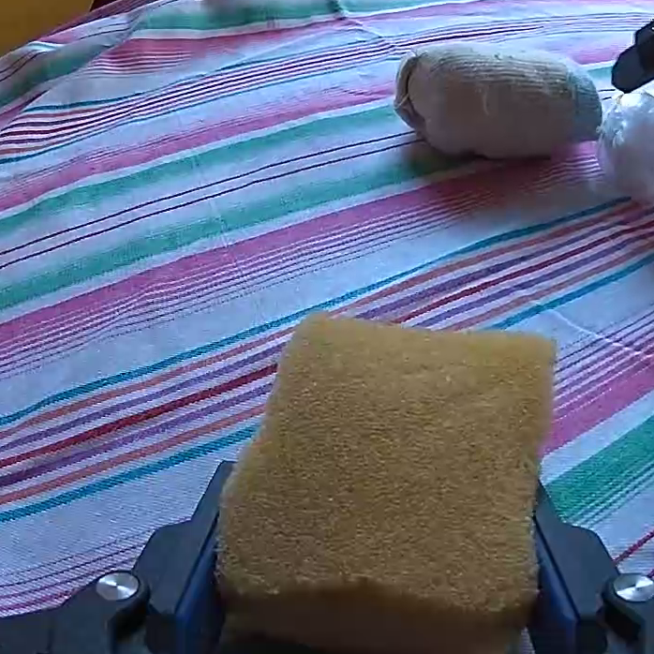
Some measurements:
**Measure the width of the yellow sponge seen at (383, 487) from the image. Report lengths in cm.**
5.1 cm

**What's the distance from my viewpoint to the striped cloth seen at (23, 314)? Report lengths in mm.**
162 mm

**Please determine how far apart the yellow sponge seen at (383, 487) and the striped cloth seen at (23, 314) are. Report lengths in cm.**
13.8 cm

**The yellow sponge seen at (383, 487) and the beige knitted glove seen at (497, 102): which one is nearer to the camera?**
the yellow sponge

